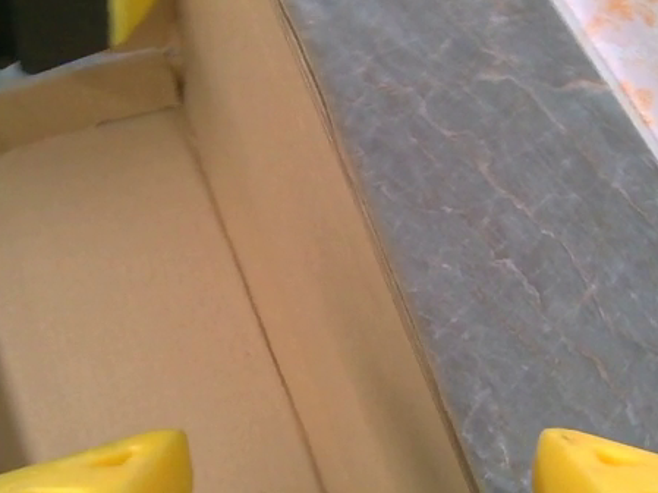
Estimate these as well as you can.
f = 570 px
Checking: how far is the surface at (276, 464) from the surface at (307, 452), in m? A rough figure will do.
about 0.02 m

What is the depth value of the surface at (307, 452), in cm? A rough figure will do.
about 32 cm

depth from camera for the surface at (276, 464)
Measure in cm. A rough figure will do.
about 31 cm

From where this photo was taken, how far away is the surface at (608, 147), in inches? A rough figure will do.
about 16 in

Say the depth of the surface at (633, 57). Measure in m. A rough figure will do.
about 0.42 m

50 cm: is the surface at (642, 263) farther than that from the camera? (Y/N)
N

